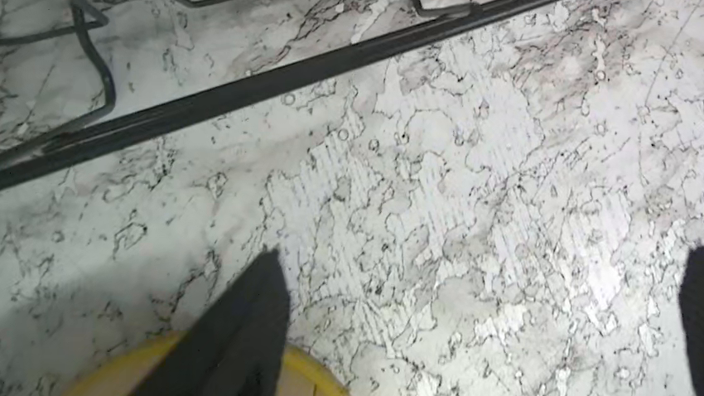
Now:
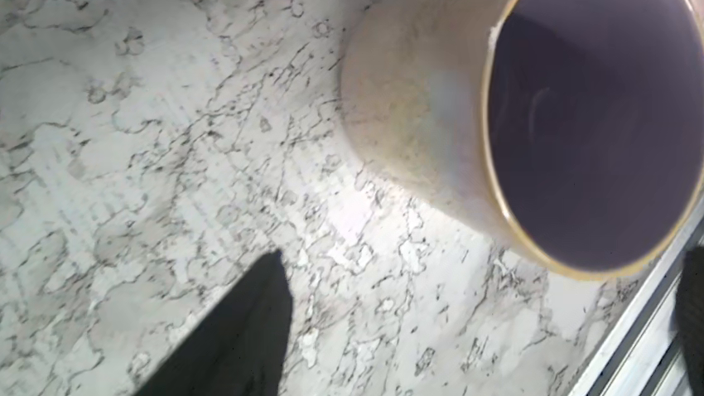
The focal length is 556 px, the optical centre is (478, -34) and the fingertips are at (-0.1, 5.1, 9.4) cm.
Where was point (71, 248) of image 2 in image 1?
[431, 240]
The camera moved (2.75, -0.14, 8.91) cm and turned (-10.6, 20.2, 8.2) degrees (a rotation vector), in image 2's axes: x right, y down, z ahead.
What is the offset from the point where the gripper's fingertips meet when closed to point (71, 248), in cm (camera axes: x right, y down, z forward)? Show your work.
Same point in image 1: (431, 240)
Lens distortion: small
Corrected for the turn = (431, 240) rotated by (10.6, -20.2, -8.2) degrees = (265, 156)
Disparity in x = 265 - 71 = 194 px
Pixels from centre = 265 - 478 = -213 px
Depth = (focal length · move right - pixels from centre · move ahead) / disparity = (556 · 2.75 - (-213) · 8.91) / 194 = (1529 - (-1897.83)) / 194 = 3426.83 / 194 = 17.7 cm
Right of the camera ≈ -13.1 cm
Down from the camera ≈ 8.4 cm
From the fingertips = (right, down, depth) - fingertips = (-13.1, 8.4, 17.7) - (-0.1, 5.1, 9.4) = (-13.0, 3.3, 8.3) cm
Between the fingers? no
